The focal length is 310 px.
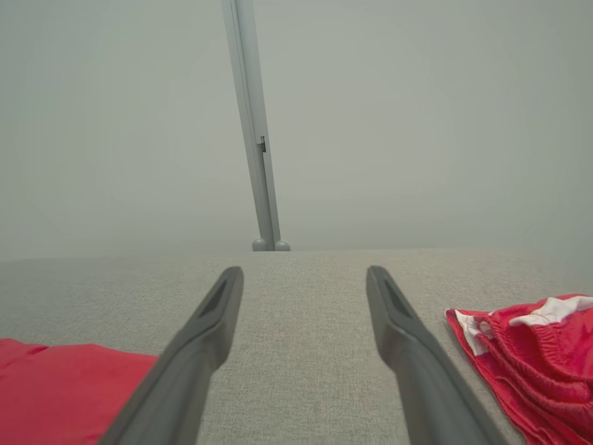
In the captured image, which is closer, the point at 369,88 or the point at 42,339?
the point at 42,339

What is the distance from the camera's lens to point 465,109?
2.052 ft

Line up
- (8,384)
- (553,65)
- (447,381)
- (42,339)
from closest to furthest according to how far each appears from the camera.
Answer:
1. (447,381)
2. (8,384)
3. (42,339)
4. (553,65)

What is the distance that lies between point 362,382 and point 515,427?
10.9cm

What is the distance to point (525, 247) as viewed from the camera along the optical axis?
2.335 feet

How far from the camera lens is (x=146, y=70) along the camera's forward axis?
0.694 meters

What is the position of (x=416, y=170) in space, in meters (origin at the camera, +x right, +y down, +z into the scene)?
(0.264, -0.116, 0.685)

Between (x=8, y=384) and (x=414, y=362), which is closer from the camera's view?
(x=414, y=362)

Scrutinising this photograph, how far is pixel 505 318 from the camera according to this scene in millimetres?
255

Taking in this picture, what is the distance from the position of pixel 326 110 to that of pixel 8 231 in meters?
1.025

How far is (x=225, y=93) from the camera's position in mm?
693

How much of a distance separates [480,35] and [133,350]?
29.33 inches

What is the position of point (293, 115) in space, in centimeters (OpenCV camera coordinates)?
(-0.7, -23.1, 68.2)

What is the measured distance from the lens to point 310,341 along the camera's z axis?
0.281m

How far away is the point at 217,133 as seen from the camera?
0.729 meters

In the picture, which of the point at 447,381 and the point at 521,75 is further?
the point at 521,75

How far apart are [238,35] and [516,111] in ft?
1.902

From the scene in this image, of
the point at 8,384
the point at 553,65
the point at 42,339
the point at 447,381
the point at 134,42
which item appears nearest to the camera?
the point at 447,381

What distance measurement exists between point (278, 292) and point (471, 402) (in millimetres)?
315

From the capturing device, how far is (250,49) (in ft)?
2.121

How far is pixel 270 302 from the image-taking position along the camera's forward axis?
1.127 feet

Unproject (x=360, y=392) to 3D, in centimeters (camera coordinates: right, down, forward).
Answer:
(5.0, 13.3, 22.8)

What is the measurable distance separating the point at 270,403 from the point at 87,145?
824mm
